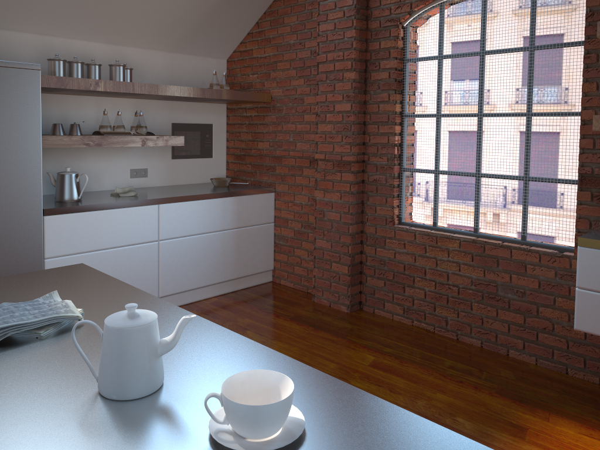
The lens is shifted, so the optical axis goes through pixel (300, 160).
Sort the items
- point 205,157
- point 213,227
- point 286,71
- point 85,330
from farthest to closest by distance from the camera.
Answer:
point 205,157 → point 286,71 → point 213,227 → point 85,330

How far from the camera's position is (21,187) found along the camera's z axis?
314cm

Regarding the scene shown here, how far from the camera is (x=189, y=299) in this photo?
408 centimetres

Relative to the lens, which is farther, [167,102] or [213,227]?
[167,102]

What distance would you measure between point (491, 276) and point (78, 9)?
343cm

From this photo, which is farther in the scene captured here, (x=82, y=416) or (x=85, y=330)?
(x=85, y=330)

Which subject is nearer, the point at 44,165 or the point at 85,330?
the point at 85,330

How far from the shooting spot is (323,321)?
3.74m

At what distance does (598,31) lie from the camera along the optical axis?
2.50 metres

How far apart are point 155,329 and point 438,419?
2034 millimetres

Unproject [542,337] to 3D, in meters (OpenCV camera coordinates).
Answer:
(1.44, 1.05, 3.06)

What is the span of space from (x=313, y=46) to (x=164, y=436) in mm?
3757

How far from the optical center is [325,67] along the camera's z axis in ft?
13.2

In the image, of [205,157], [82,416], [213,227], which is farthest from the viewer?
[205,157]

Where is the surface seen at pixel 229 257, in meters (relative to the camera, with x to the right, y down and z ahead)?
(-0.59, 0.82, 4.33)

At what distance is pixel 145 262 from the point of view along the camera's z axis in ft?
12.4

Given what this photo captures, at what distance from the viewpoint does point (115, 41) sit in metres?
4.23

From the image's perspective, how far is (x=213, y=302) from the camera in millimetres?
4135

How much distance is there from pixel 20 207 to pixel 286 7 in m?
2.65

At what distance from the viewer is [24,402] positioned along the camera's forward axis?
899 mm

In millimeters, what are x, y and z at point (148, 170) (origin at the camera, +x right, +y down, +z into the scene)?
(-1334, 89, 4541)

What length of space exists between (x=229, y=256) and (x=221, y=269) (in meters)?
0.13

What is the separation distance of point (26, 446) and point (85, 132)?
12.0 feet
